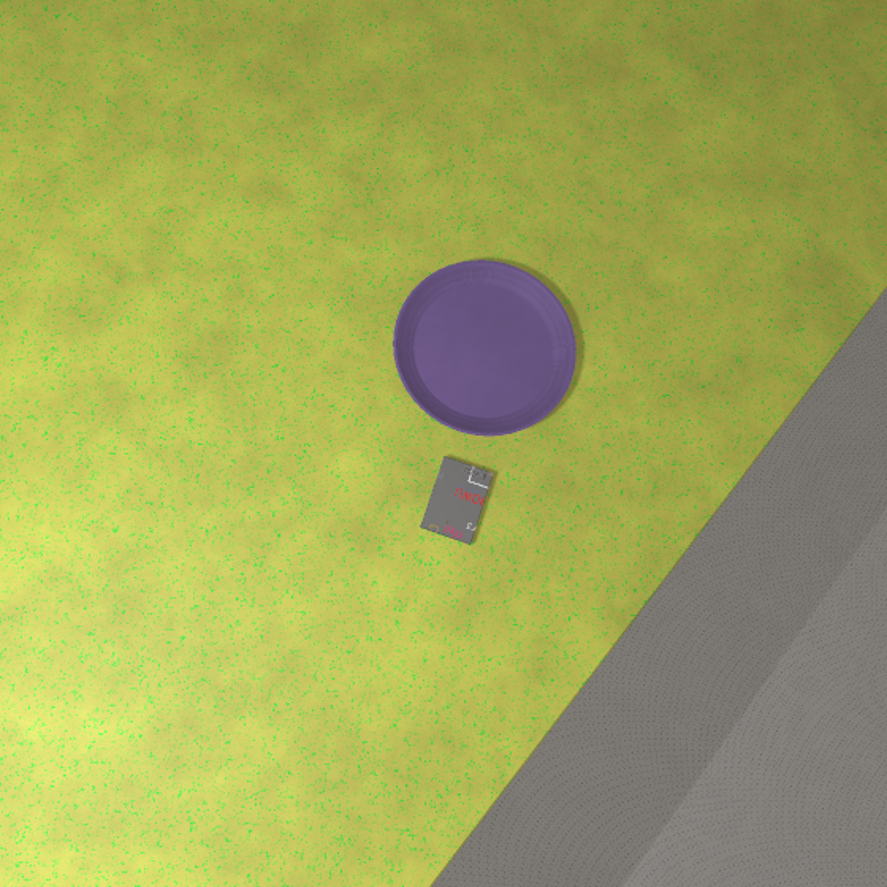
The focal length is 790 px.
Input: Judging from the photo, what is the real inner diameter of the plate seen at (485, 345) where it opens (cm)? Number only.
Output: 15.5
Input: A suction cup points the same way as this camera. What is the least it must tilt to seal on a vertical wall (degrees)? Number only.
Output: 76
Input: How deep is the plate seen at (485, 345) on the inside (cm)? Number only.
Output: 1.0
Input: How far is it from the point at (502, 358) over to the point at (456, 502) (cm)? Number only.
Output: 13.5
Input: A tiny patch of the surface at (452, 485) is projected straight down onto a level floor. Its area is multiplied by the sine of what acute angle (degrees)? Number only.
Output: 90
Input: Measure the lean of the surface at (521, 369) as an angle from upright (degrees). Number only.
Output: 90
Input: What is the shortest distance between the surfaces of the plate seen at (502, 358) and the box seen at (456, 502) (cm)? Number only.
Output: 2.4
